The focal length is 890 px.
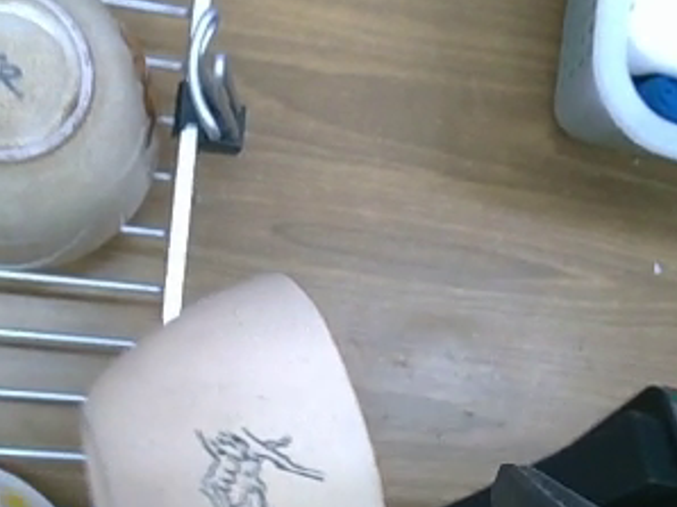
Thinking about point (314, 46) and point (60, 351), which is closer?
point (60, 351)

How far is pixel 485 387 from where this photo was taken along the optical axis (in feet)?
1.48

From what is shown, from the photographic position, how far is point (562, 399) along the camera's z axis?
0.46 meters

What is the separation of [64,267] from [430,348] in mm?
181

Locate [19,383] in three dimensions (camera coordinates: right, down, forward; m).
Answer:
(-0.142, 0.057, 0.385)

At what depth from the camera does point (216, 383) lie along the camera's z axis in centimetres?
22.8

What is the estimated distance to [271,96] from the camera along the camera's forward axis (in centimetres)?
43.9

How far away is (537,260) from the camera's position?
46.9cm

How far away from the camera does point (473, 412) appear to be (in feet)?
1.47

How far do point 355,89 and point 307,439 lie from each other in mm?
265

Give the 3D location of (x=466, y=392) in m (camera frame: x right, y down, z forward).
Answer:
(0.064, 0.070, 0.447)

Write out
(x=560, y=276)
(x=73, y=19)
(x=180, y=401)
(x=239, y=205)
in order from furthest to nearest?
(x=560, y=276) → (x=239, y=205) → (x=73, y=19) → (x=180, y=401)

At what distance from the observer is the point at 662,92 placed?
392mm

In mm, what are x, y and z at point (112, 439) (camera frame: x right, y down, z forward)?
(-61, 50, 234)

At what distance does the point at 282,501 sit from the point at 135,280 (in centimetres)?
21.1

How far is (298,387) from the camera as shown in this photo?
0.22 meters

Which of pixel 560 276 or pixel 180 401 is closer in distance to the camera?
pixel 180 401

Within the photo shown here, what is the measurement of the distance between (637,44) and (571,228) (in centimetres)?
11.7

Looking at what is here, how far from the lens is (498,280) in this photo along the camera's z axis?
0.46 m

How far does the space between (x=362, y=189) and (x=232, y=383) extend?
231 mm

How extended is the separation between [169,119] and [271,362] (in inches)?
8.75

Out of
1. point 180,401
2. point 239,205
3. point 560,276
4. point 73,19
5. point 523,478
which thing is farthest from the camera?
point 560,276

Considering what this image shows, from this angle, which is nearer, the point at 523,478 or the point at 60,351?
the point at 523,478
